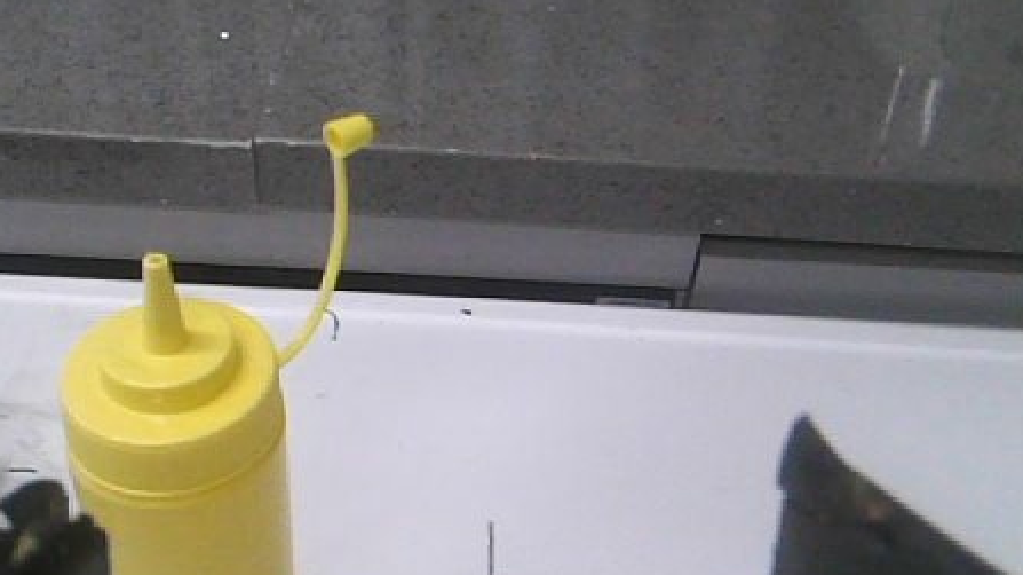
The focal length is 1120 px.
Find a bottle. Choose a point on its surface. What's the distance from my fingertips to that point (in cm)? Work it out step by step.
Where the fingertips would meet: pixel (439, 553), depth ≈ 11.7 cm
Bottle: pixel (170, 386), depth ≈ 29.6 cm
Forward = object depth - fingertip depth = 29.6 - 11.7 = 17.9 cm
Right of the fingertips ≈ -6.6 cm
Down from the fingertips ≈ 0.5 cm
Distance = √(forward² + right² + down²) = √(17.9² + (-6.6)² + 0.5²) = 19.1 cm
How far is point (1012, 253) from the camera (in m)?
0.562
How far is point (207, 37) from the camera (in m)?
0.624
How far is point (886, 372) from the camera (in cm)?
56.0
